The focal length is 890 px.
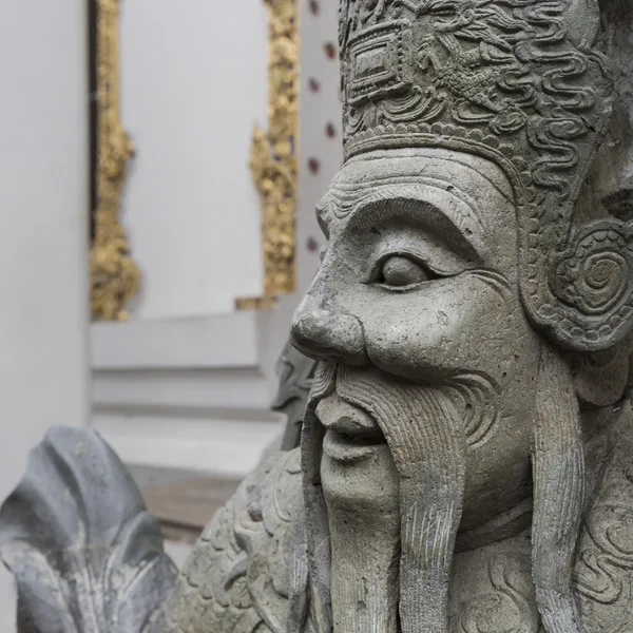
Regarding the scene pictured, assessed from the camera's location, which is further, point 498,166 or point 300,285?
point 300,285

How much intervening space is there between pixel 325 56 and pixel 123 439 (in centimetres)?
174

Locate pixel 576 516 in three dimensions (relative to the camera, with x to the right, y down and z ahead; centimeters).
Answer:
(23, 18, 79)

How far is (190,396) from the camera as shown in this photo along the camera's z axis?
10.4ft

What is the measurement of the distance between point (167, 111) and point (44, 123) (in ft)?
5.01

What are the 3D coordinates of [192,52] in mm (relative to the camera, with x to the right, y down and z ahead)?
(-456, -972, 3260)

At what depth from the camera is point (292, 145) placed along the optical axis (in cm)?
274

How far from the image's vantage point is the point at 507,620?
2.61 ft

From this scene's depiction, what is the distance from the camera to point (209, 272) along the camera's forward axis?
317 centimetres

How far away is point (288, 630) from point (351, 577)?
12 centimetres

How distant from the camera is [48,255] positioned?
1.98 meters

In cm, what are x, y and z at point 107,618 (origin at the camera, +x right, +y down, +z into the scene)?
(-28, 40, 116)

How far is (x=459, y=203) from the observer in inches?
29.9

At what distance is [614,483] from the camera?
85 centimetres

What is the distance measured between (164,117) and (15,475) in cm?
189

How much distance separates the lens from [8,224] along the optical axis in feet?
6.32

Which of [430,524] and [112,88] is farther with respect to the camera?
[112,88]

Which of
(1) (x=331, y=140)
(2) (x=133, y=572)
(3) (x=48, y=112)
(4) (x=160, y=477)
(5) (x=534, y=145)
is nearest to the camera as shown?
(5) (x=534, y=145)

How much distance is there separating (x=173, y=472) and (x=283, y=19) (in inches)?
61.7

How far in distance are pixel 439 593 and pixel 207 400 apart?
235cm

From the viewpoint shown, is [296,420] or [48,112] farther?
[48,112]

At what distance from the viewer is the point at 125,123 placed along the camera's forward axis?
3695 mm

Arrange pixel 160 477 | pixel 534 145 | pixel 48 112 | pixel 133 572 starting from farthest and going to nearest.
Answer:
pixel 160 477 > pixel 48 112 > pixel 133 572 > pixel 534 145
